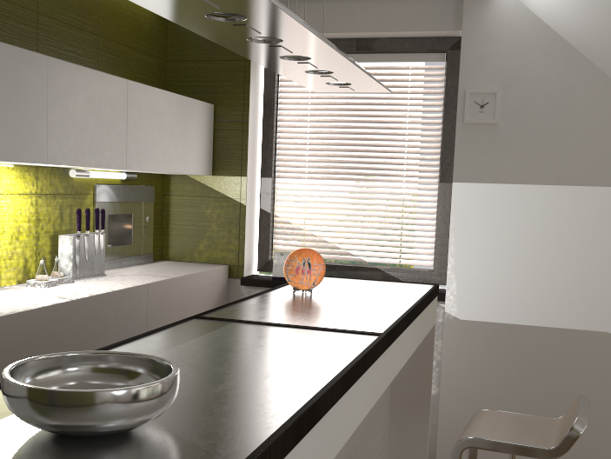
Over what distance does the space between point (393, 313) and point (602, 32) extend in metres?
2.15

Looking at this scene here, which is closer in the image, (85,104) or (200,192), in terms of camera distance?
(85,104)

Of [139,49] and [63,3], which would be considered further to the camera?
[139,49]

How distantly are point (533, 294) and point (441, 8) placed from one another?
166cm

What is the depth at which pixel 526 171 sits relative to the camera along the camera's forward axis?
4.17 meters

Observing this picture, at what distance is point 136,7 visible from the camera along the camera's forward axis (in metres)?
4.46

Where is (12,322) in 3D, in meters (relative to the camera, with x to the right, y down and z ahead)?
(-1.06, 0.33, 2.76)

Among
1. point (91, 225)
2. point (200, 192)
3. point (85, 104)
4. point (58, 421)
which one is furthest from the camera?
point (200, 192)

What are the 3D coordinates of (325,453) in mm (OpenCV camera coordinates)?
(45, 508, 1725)

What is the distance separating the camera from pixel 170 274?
4163mm

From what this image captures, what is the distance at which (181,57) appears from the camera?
4814 millimetres

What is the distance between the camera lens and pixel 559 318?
4149mm

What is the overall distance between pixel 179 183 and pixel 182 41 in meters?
0.87

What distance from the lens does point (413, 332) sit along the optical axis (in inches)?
119

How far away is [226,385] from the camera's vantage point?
1.71 metres

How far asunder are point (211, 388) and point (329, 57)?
1204mm

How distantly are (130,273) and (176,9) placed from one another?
2.47 meters

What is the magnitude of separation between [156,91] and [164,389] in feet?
9.60

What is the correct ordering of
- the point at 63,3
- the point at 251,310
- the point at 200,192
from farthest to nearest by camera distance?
the point at 200,192 → the point at 63,3 → the point at 251,310

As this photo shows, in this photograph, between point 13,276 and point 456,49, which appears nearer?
point 13,276

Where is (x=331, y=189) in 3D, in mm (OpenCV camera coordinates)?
(161, -248, 4792)

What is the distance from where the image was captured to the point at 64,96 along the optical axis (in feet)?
10.6

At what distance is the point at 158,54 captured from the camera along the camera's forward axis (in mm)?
4742
